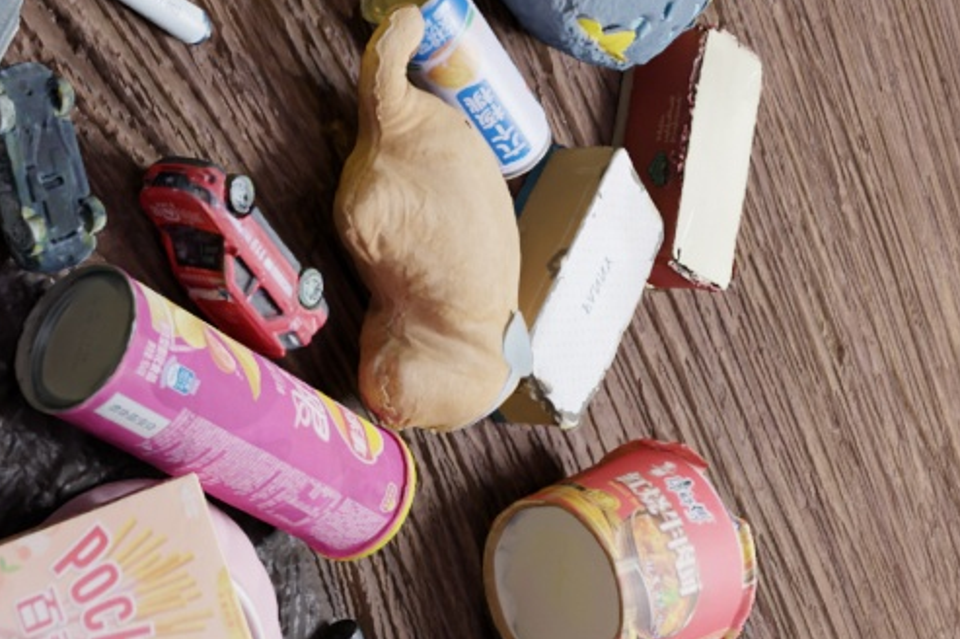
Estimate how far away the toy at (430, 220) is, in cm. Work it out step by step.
Opposite edges: (398, 6), (457, 431)
Real size across the line of sight ≈ 22.7 cm
Size in pixels = sqrt((457 - 398)^2 + (431 - 6)^2) = 429 px
Focal length ≈ 1790 px
Distance = focal length * real size / size in pixels = 1790 * 22.7 / 429 = 94.7 cm
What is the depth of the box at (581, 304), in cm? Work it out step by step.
Opposite edges: (593, 147), (572, 428)
Real size across the line of sight ≈ 17.0 cm
Size in pixels = sqrt((593 - 572)^2 + (428 - 147)^2) = 282 px
Distance = focal length * real size / size in pixels = 1790 * 17.0 / 282 = 107.9 cm
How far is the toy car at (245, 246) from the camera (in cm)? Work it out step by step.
Opposite edges: (162, 159), (303, 347)
Real size across the line of sight ≈ 11.1 cm
Size in pixels = sqrt((303 - 162)^2 + (347 - 159)^2) = 235 px
Distance = focal length * real size / size in pixels = 1790 * 11.1 / 235 = 84.5 cm
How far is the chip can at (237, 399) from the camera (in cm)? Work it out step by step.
Opposite edges: (28, 315), (409, 510)
Real size across the line of sight ≈ 19.9 cm
Size in pixels = sqrt((409 - 28)^2 + (510 - 315)^2) = 428 px
Distance = focal length * real size / size in pixels = 1790 * 19.9 / 428 = 83.2 cm
